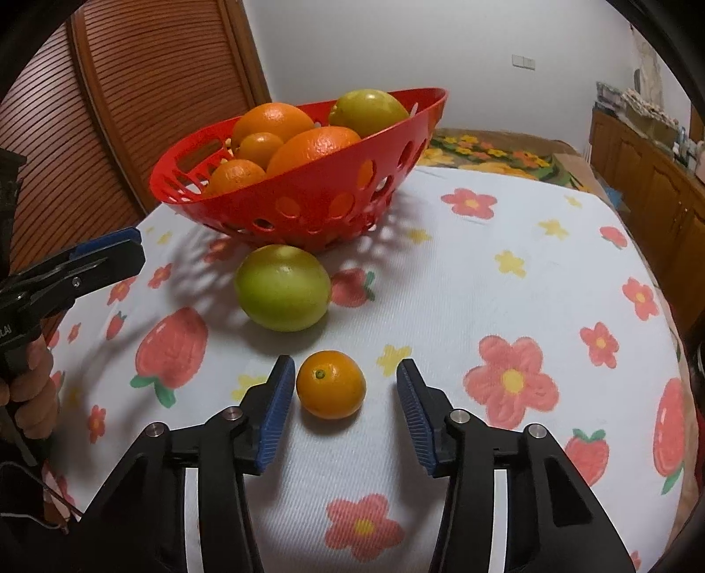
(1) depth of the red perforated basket at (303, 206)
Solution: 13.1 centimeters.
(2) I want to know how far the green fruit at (283, 287) is from the camera.
Solution: 13.2 centimeters.
(3) What's the spatial distance between the table at (507, 287) and the red perforated basket at (303, 206)?
Solution: 13.5 centimeters.
